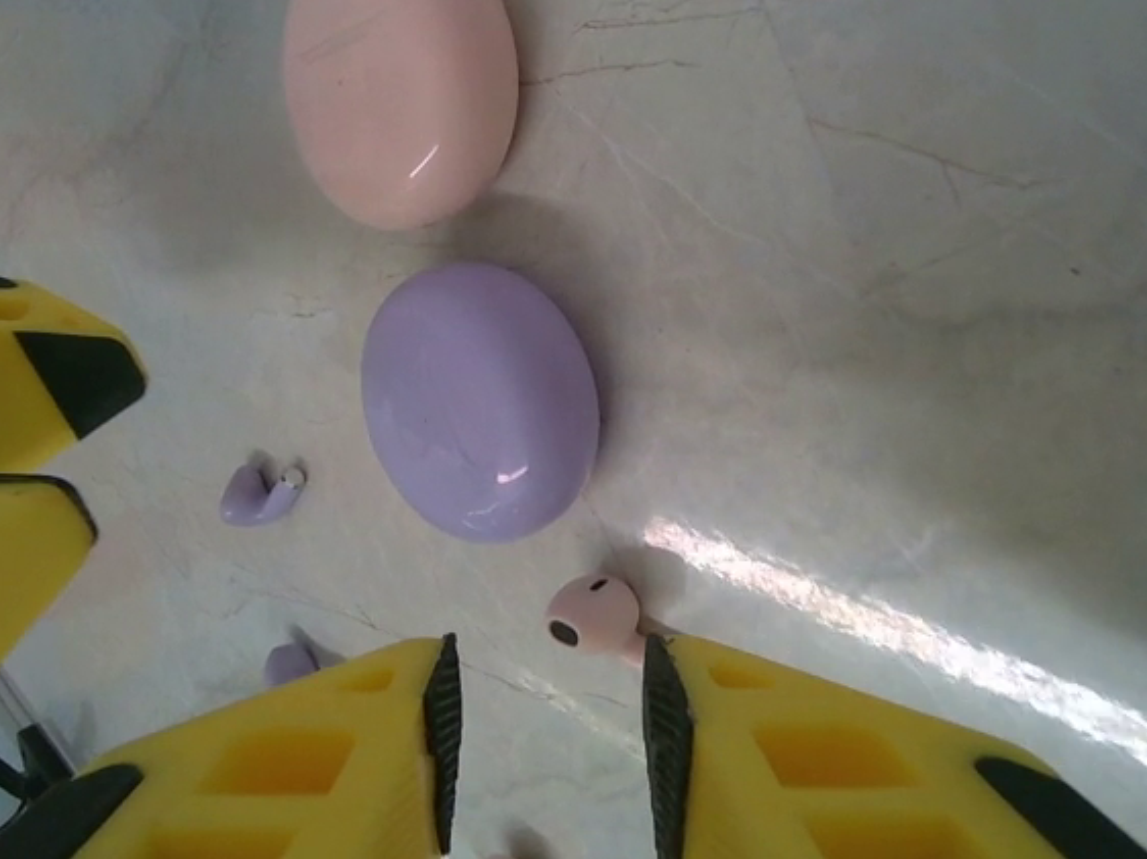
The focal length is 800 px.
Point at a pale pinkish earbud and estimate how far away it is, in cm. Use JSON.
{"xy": [594, 613], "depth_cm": 13.3}
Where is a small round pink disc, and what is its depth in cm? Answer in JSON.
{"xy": [399, 47], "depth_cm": 12.1}
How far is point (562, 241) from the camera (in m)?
0.134
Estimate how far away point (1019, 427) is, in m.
0.094
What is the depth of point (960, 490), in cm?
10.0
